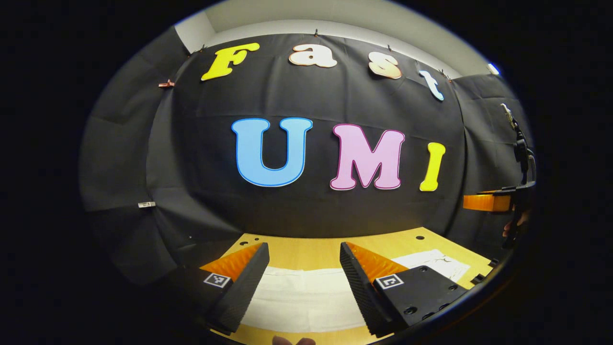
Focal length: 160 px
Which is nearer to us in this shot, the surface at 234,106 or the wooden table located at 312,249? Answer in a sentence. In the depth comparison of the surface at 234,106 and the wooden table located at 312,249, the closer one is the surface at 234,106.
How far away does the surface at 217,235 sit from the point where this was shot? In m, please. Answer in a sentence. The camera depth at the surface at 217,235 is 0.715 metres.
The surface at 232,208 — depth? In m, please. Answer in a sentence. The surface at 232,208 has a depth from the camera of 0.677 metres.
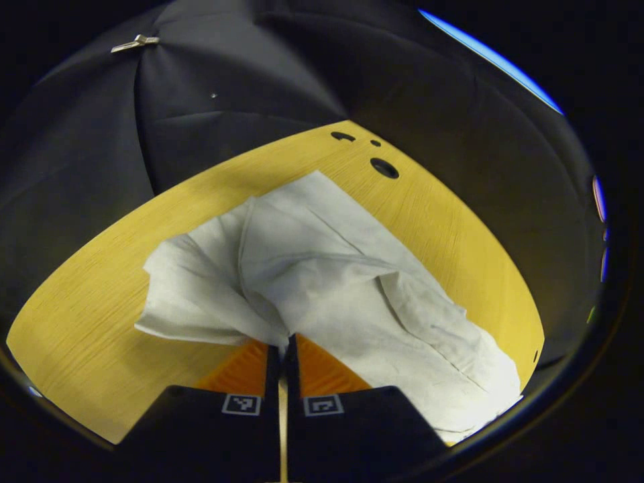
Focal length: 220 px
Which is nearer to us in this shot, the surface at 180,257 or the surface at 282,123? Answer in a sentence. In the depth comparison of the surface at 180,257 and the surface at 282,123, the closer one is the surface at 180,257.
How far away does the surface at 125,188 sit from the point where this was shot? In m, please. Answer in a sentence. The camera depth at the surface at 125,188 is 0.345 metres.
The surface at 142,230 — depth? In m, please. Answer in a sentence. The surface at 142,230 has a depth from the camera of 0.139 metres.
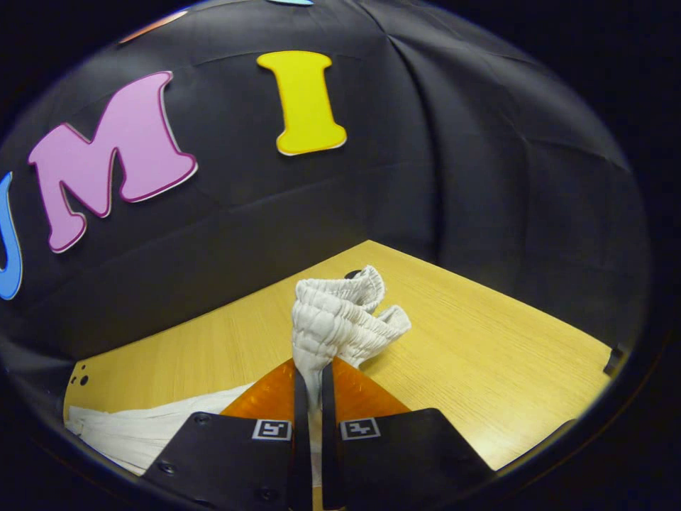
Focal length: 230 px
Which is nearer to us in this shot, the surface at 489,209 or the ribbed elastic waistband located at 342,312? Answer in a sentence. In the depth comparison of the surface at 489,209 and the ribbed elastic waistband located at 342,312, the closer one is the ribbed elastic waistband located at 342,312.
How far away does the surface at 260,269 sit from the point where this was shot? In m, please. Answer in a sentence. The camera depth at the surface at 260,269 is 0.509 metres.
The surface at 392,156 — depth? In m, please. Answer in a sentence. The surface at 392,156 has a depth from the camera of 0.571 metres.
